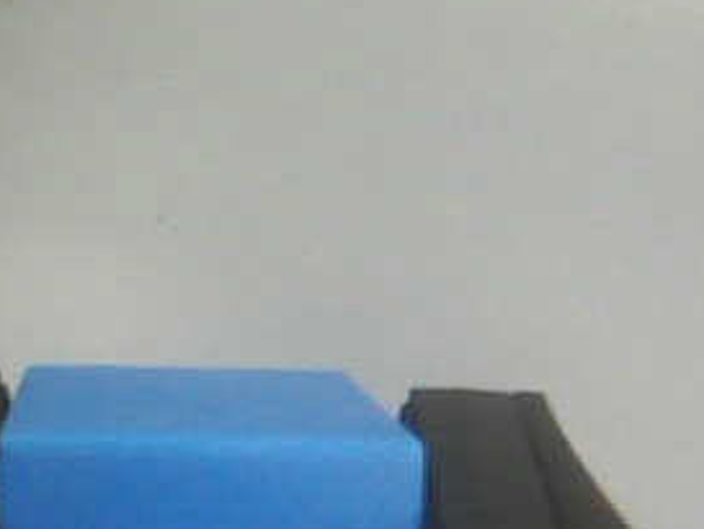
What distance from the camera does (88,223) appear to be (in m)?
1.235

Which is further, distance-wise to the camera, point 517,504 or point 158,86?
point 158,86

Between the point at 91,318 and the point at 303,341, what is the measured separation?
200 millimetres

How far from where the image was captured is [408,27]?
4.721 ft

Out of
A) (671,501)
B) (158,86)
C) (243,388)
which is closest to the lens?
(243,388)

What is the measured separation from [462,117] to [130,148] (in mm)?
356

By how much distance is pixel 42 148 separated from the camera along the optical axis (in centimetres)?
127.3

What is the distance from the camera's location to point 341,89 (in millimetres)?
1377

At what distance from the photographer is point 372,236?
128.3 centimetres

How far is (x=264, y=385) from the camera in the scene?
149mm

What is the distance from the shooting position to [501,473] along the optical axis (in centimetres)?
11.8

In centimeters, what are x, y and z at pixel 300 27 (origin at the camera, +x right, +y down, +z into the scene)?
(-5.6, -26.4, 141.4)

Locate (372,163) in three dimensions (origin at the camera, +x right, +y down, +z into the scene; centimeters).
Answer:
(2.1, -10.4, 133.0)

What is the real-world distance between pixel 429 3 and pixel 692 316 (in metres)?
0.449

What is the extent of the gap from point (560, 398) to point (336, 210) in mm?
279

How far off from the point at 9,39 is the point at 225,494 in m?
1.297

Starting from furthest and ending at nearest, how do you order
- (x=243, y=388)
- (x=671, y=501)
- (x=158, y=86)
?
1. (x=158, y=86)
2. (x=671, y=501)
3. (x=243, y=388)

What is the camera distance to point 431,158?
4.418 ft

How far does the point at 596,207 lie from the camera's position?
4.421 ft

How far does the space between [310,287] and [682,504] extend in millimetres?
376

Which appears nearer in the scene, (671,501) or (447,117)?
(671,501)

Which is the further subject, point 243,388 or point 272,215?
point 272,215

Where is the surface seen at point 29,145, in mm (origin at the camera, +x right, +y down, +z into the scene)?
(-328, -121, 1272)
